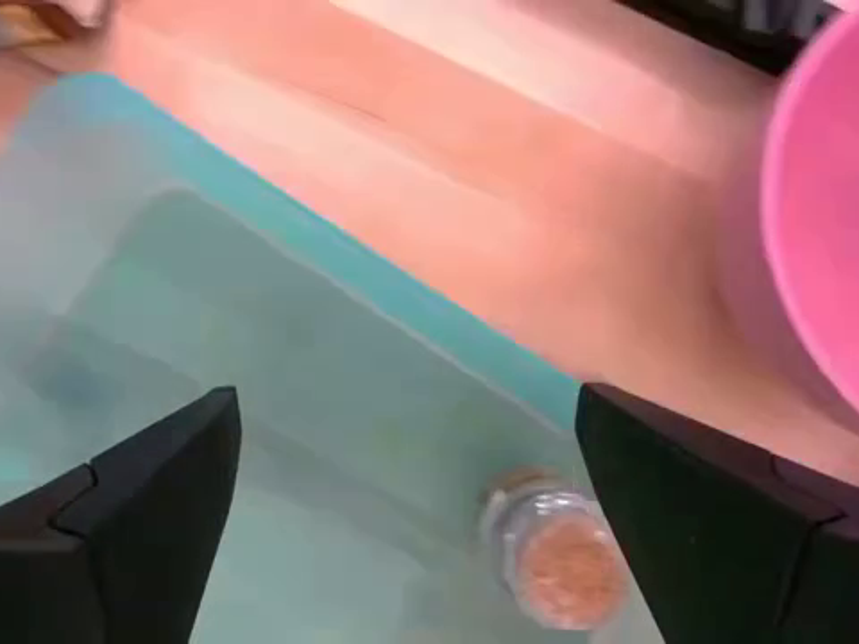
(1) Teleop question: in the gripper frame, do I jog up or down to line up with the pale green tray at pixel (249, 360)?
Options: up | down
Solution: down
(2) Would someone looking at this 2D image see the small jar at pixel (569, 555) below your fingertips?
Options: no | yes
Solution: yes
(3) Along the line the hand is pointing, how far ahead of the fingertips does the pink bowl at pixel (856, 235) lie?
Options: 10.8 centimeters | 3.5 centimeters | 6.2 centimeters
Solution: 10.8 centimeters
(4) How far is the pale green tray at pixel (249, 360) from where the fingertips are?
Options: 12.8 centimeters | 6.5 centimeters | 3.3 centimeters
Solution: 12.8 centimeters
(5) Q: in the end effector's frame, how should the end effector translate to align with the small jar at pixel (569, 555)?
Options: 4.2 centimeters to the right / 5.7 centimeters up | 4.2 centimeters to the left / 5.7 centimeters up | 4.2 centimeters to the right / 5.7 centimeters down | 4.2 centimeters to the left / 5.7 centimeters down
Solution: 4.2 centimeters to the right / 5.7 centimeters down
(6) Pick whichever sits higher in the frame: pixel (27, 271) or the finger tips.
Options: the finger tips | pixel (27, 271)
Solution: pixel (27, 271)
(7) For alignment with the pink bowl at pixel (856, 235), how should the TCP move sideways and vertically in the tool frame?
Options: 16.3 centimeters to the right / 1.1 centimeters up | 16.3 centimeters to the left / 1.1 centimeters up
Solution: 16.3 centimeters to the right / 1.1 centimeters up
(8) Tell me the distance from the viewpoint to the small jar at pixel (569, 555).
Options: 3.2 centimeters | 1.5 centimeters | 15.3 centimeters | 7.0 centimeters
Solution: 15.3 centimeters
